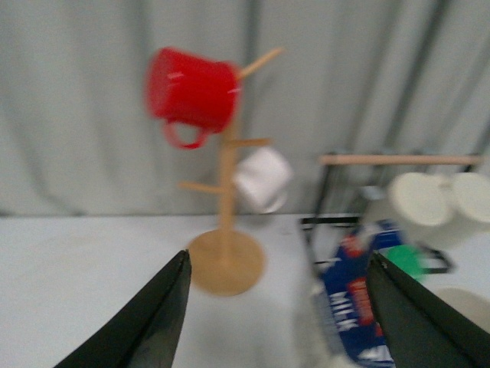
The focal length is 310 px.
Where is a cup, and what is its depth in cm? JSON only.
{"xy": [193, 90], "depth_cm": 27.2}
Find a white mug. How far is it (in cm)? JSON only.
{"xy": [416, 203], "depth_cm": 37.8}
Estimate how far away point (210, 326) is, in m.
0.392
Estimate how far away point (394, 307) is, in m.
0.083
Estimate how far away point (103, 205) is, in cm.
50.5
